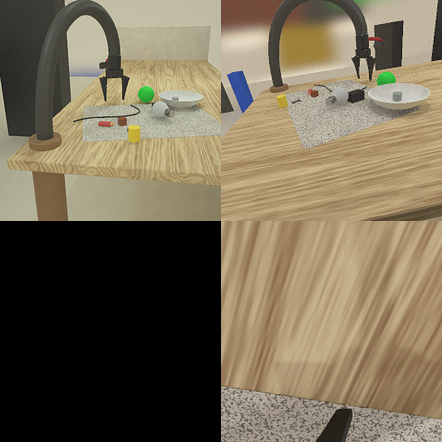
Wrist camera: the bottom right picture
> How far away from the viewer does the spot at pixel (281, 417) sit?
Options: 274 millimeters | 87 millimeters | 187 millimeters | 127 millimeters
187 millimeters
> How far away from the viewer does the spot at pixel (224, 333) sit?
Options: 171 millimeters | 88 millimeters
171 millimeters
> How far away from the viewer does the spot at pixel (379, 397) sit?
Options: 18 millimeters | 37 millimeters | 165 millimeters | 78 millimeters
165 millimeters
